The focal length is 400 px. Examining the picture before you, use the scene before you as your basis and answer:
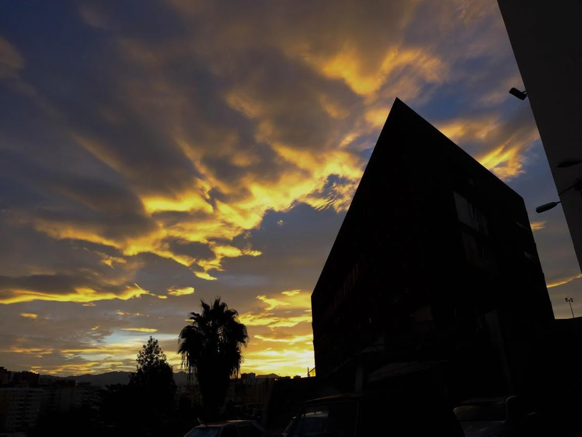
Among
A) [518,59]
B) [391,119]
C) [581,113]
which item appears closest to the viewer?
[581,113]

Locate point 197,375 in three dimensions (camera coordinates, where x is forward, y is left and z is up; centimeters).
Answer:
(2965, 699, -1168)

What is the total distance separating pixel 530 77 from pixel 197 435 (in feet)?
50.7

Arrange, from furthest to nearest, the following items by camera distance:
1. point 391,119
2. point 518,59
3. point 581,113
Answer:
point 391,119, point 518,59, point 581,113

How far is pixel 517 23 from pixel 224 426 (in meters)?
16.4

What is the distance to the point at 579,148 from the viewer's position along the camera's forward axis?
38.3 feet

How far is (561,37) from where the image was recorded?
1219cm

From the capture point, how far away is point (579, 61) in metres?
11.6

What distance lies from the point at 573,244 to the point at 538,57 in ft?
20.7

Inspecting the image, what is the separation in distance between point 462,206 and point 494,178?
11.2 meters

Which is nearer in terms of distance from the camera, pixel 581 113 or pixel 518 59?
pixel 581 113

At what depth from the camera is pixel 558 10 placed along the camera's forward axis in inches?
483

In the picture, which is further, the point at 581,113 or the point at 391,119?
the point at 391,119

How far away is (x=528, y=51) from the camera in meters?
13.6

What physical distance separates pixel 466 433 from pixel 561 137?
371 inches

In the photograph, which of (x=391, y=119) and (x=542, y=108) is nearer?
(x=542, y=108)

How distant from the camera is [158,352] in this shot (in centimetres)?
3425

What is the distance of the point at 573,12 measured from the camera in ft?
38.6

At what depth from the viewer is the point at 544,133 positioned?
42.7 feet

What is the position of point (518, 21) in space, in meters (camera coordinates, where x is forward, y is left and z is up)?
(14.01, -8.13, 7.03)

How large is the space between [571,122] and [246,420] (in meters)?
13.5

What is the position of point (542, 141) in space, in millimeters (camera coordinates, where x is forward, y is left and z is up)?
(13115, -8435, 2590)

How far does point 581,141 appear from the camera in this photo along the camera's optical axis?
11619 millimetres
